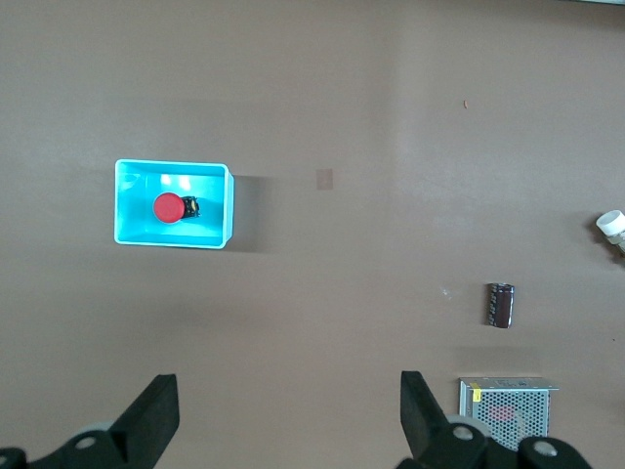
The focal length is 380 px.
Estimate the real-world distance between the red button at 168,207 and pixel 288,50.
~27.9 centimeters
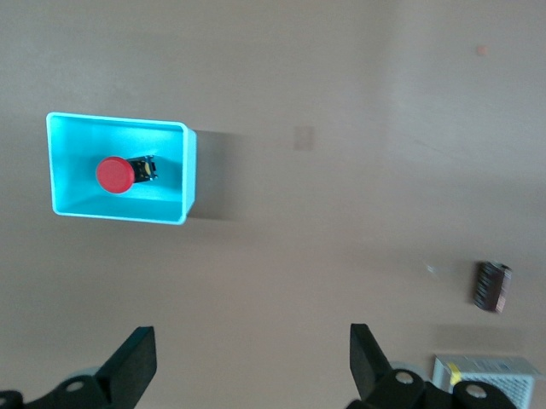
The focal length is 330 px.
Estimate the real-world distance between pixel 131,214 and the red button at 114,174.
~5.2 centimeters
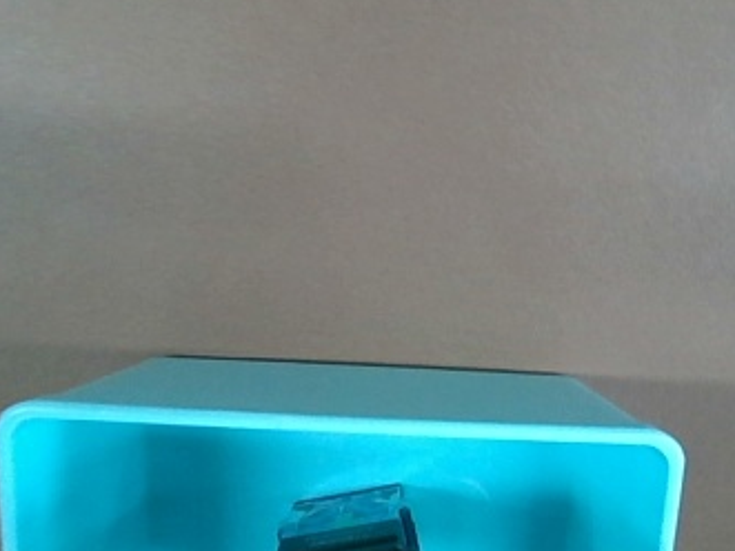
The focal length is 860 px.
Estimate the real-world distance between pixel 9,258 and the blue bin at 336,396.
~10.9 centimeters
